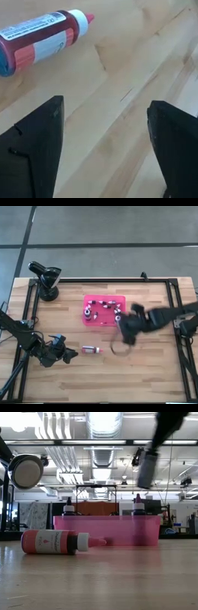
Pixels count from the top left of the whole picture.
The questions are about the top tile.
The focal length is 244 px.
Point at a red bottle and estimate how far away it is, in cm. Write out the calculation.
Position in the image: (34, 40)
Edge pixels: (31, 20), (48, 55)
Apparent size = √((48 - 31)² + (55 - 20)²) = 39 px
Physical size ≈ 3.1 cm
Depth = focal length × physical size / apparent size = 244 × 3.1 / 39 = 19.4 cm
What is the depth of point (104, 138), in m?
0.271
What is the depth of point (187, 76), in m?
0.459
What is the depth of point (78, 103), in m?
0.252
